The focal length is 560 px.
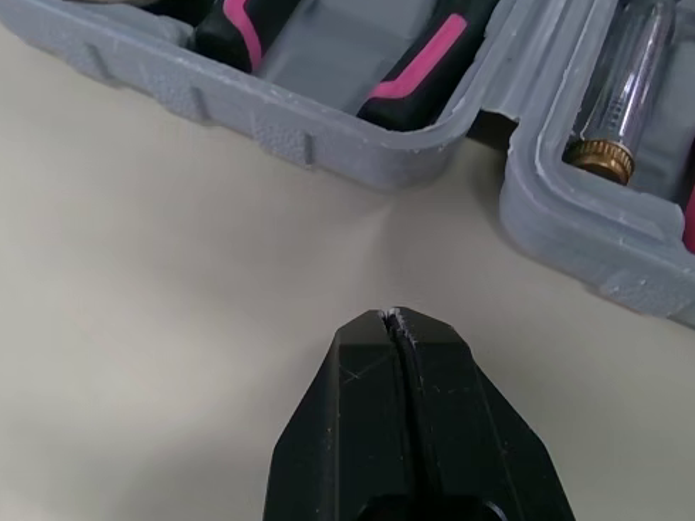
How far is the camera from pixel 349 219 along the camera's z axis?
11.7 centimetres

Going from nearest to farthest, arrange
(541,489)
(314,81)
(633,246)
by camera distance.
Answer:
(541,489) → (633,246) → (314,81)

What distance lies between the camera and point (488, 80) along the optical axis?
0.114 m

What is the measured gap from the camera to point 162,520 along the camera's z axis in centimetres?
9.1

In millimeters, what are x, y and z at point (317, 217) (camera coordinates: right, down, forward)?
(-6, -9, 117)

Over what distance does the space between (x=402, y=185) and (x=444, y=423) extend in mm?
64

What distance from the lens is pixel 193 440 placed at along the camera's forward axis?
3.82 inches

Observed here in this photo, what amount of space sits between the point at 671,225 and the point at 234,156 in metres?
0.087

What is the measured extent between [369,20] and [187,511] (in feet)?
0.364

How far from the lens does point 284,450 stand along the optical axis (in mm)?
64

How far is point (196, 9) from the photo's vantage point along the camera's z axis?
0.428ft

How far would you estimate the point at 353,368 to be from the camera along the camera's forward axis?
74 mm

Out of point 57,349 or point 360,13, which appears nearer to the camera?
point 57,349

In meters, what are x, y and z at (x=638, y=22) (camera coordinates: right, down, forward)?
(0.068, -0.055, 0.132)

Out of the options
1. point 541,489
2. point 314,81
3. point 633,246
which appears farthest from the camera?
point 314,81

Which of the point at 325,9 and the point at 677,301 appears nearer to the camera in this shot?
the point at 677,301

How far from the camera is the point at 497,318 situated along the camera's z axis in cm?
11.0

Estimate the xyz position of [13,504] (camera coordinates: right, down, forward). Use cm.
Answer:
(-5.7, 4.1, 9.1)

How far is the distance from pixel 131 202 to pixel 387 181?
5.4 cm

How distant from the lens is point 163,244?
0.112m

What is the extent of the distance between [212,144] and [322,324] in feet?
0.159

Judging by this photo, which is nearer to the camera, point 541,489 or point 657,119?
point 541,489

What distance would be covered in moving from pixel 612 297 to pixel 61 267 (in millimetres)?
110
